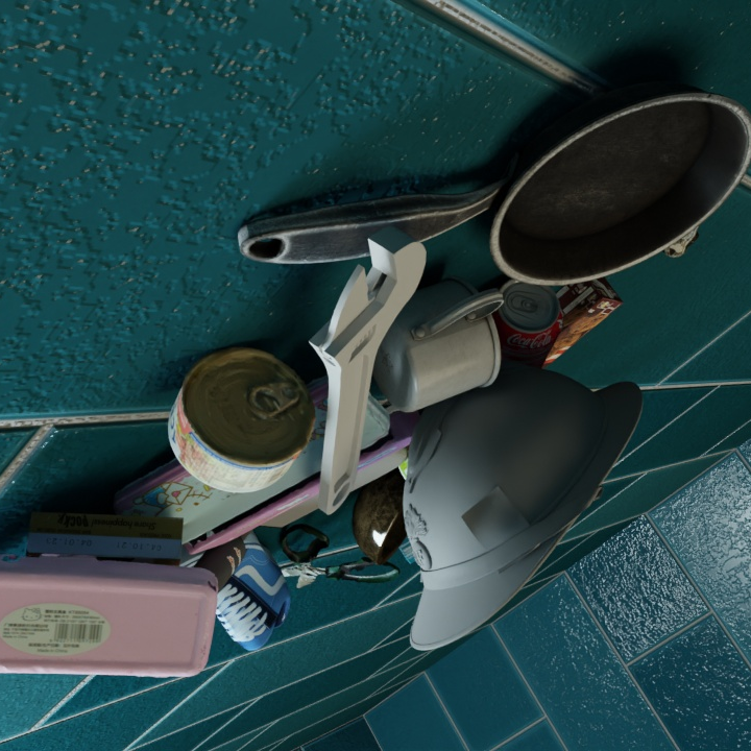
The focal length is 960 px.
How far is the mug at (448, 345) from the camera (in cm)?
66.7
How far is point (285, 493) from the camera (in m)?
0.709
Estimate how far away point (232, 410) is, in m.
0.590
